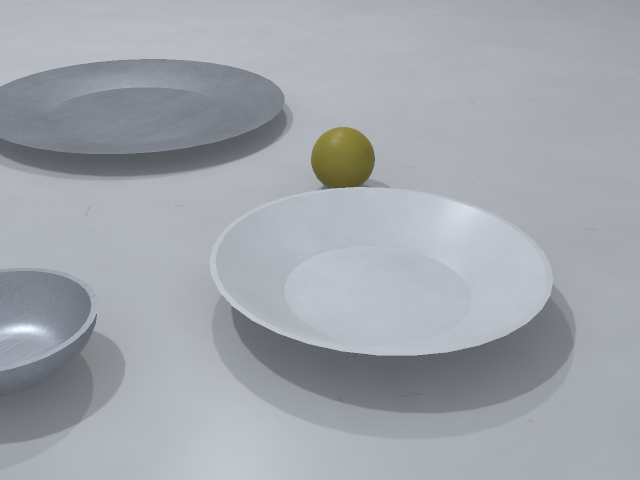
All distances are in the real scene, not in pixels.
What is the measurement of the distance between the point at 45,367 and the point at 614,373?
251mm

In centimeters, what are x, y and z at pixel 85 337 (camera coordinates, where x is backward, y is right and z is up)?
(-34.2, -10.0, -4.2)

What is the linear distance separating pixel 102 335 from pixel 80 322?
0.73 inches

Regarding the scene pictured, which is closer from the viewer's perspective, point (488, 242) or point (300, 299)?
point (300, 299)

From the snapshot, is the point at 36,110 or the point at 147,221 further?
the point at 36,110

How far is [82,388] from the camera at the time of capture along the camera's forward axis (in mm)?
349

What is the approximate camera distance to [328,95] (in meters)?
0.73

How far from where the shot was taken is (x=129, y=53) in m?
0.84

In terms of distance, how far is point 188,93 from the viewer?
712mm

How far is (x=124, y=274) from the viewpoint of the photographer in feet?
1.43

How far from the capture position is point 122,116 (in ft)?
2.15

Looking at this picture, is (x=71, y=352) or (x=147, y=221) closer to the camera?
(x=71, y=352)

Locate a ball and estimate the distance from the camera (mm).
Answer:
[342, 158], 513 mm

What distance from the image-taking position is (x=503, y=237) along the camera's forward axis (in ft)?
1.44

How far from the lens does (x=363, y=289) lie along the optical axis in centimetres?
42.0

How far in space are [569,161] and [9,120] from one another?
16.86 inches

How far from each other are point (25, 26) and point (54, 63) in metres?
0.17

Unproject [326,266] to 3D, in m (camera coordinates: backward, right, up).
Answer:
(-0.441, 0.004, -0.015)
